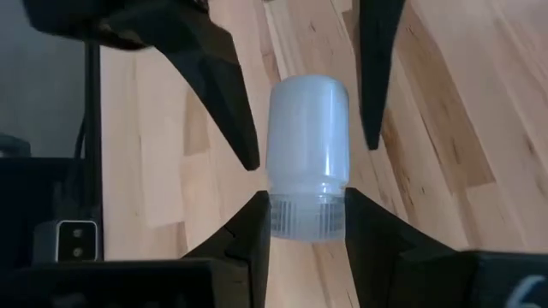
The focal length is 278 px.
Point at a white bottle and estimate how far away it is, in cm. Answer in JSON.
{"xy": [309, 154], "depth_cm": 10.2}
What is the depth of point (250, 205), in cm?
9.0
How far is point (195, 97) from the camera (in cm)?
31.8
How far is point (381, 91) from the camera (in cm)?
10.5
